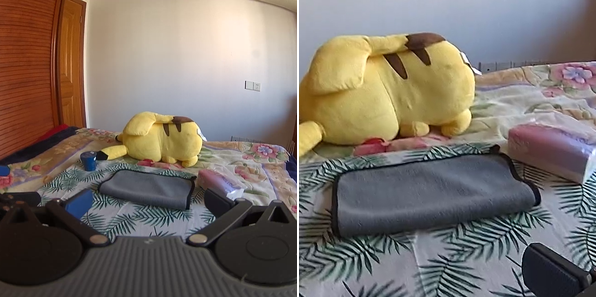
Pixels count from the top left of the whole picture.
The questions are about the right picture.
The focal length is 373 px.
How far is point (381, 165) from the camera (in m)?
0.66
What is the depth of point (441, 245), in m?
0.46
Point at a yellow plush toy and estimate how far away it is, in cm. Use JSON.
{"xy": [387, 95], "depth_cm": 75.4}
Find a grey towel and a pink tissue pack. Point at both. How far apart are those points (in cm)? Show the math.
Grey towel: pixel (427, 192), depth ~ 55.2 cm
Pink tissue pack: pixel (552, 152), depth ~ 58.0 cm
Offset across the image ~ 21.7 cm
Depth offset = 58.0 - 55.2 = 2.8 cm
Straight-line distance = sqrt(offset across the image**2 + depth offset**2) = sqrt(21.7**2 + 2.8**2) = 21.9 cm
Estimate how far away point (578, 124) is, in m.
0.58
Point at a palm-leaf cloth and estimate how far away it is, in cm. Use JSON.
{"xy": [402, 294], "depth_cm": 39.0}
